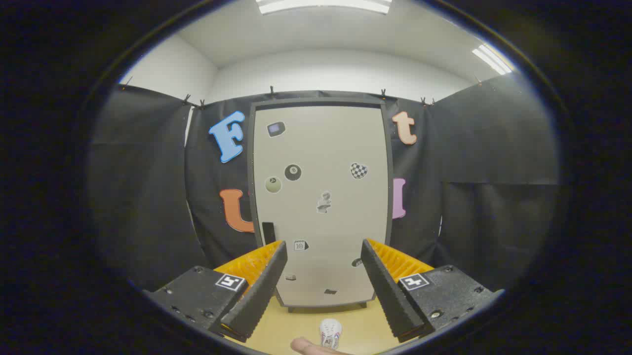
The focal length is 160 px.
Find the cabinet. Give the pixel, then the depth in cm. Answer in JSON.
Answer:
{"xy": [320, 207], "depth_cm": 40.1}

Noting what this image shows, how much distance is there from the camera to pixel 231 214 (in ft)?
2.71

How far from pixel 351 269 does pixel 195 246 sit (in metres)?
0.97

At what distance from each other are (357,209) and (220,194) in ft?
2.61

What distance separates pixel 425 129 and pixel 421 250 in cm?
108.9

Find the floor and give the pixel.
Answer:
(276, 328)

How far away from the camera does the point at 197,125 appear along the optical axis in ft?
2.59

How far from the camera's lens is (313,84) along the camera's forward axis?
36.49 inches

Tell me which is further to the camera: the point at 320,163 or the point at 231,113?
the point at 231,113

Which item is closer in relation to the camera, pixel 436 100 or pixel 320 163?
pixel 320 163

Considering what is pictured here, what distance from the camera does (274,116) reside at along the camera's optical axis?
0.38 metres

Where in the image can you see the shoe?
(330, 333)

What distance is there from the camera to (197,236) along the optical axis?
0.78 meters

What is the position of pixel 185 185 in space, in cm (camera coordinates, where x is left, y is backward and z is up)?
(86.1, -77.3, -0.8)

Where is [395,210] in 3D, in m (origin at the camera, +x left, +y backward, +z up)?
(-0.501, -0.984, -0.201)

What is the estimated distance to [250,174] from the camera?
391mm

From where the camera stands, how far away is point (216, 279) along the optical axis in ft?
0.20

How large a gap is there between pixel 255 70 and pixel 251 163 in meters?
1.18

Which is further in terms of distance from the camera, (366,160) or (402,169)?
(402,169)

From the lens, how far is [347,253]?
411mm
